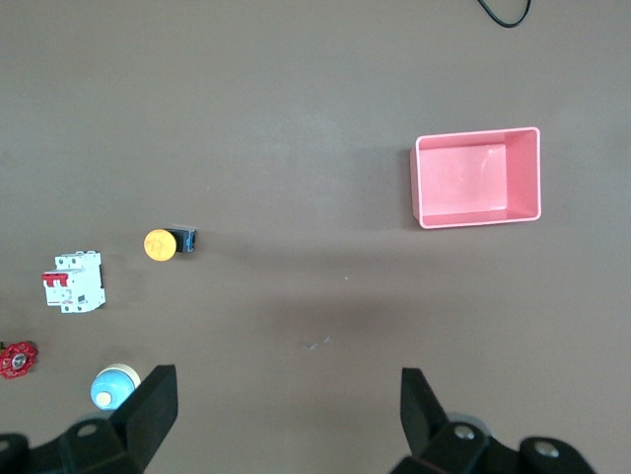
How far forward of the tool tip is the pink box at x=478, y=218, along the tool axis? about 33.1 cm
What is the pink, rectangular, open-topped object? It is an empty plastic box.
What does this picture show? A robot gripper is above a plain grey surface with a pink container on the right and several small items on the left, including a yellow-topped part, a white device with red switches, a red wheel-like knob and a blue and white object.
With 10 cm more along my pointing direction, would I still be short of the yellow button at x=166, y=244? Answer yes or no. yes
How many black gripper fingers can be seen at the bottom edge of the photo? There are two black gripper fingers.
Relative to the hand, does the pink box at x=478, y=218 fall on the left or right? right
Is the gripper currently to the right of the yellow button at x=166, y=244, so that it must move left? Answer yes or no. yes
